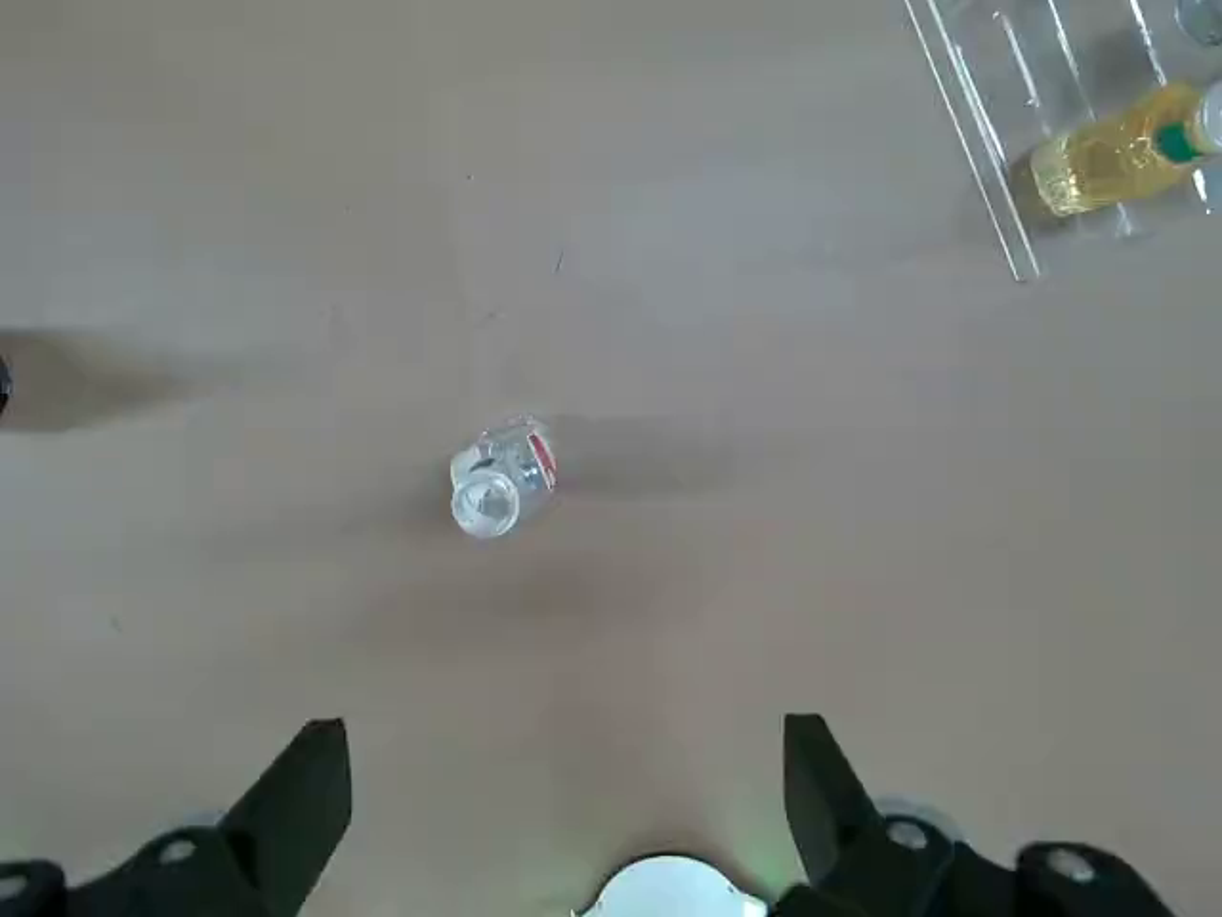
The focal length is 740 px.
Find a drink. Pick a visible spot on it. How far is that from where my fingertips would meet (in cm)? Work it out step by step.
Where the fingertips would meet: at (573, 721), depth ≈ 15.6 cm
Drink: at (1142, 151), depth ≈ 49.0 cm
Ahead = object depth - fingertip depth = 49.0 - 15.6 = 33.4 cm
Right of the fingertips ≈ 36.2 cm
Down from the fingertips ≈ -26.2 cm
Straight-line distance = √(ahead² + right² + down²) = √(33.4² + 36.2² + (-26.2)²) = 55.8 cm
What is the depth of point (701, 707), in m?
0.68
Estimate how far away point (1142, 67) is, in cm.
57.7
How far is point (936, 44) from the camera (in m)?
0.58
